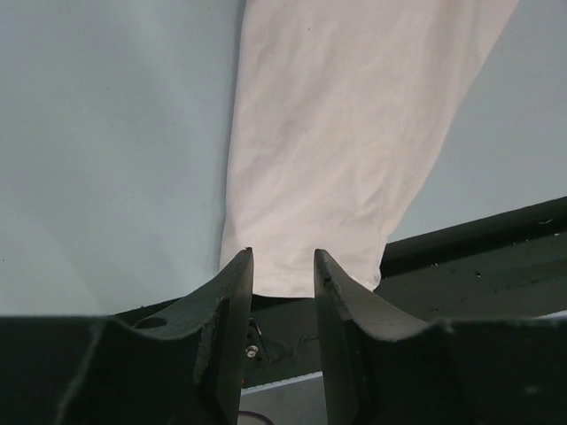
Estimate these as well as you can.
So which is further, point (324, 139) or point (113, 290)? Point (113, 290)
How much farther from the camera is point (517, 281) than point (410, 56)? Approximately 118 mm
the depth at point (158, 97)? Approximately 282 mm
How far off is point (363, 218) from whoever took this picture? Approximately 322 mm
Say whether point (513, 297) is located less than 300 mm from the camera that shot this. No
